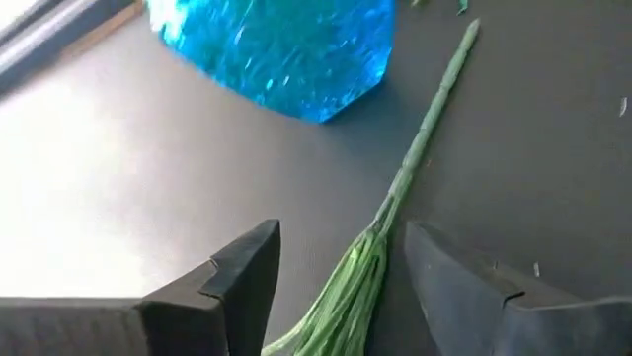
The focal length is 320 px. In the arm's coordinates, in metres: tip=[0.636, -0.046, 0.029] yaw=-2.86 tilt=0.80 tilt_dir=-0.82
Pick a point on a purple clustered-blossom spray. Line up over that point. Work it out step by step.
Purple clustered-blossom spray: pixel (390, 214)
Where the gripper would land: (373, 248)
Offset right in the picture ≈ 0.008 m
Offset up in the picture ≈ 0.015 m
Picture right, in the arm's axes = (cos(yaw), sin(yaw)) = (cos(-2.86), sin(-2.86)) = (-0.961, -0.278)
Picture up, in the arm's axes = (-sin(yaw), cos(yaw)) = (0.278, -0.961)
Move = offset right * picture right + offset up * picture up = 0.008 * (-0.961, -0.278) + 0.015 * (0.278, -0.961) = (-0.004, -0.017) m
Goal = tip + move = (0.636, -0.046) + (-0.004, -0.017) = (0.632, -0.063) m
Distance to move = sqrt((-0.004)^2 + (-0.017)^2) = 0.017 m
Lined up before the move (within 0.02 m)? 0.017 < 0.02, so yes
